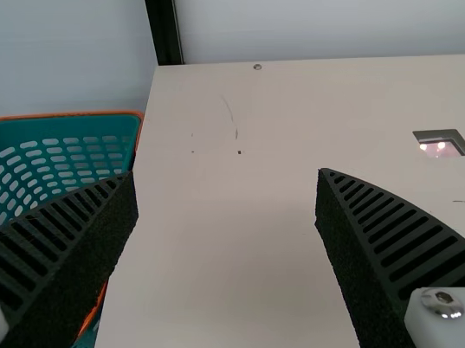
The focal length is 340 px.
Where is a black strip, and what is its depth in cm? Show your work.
Location: (158, 17)
Edge pixels: (148, 21), (175, 16)
Size in the image = √((175 - 148)² + (21 - 16)²) = 27 px
Actual size ≈ 4.1 cm
Depth = focal length · actual size / size in the image = 340 · 4.1 / 27 = 51.6 cm
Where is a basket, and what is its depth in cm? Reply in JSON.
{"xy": [28, 160], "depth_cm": 58.3}
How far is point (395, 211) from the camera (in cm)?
10.0
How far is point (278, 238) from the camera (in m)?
0.34
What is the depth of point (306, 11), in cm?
55.6
